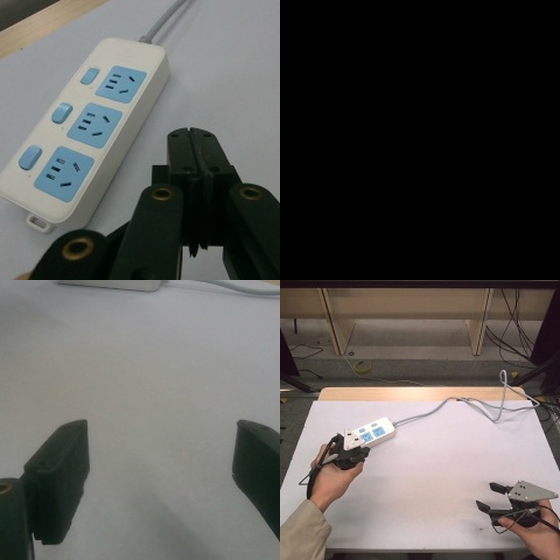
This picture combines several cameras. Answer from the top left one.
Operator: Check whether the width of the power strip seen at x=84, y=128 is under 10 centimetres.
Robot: Yep
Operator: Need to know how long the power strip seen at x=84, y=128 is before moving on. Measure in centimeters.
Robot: 17.5
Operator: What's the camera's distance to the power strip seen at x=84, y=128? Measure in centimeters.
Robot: 20.6
